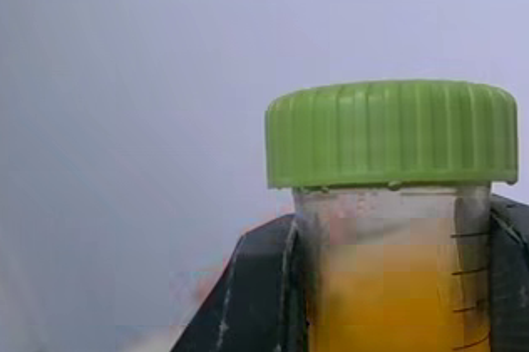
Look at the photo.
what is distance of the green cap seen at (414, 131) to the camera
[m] around 0.077m
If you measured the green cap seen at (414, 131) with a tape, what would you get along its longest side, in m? around 0.032m
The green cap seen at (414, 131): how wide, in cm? around 1.2cm
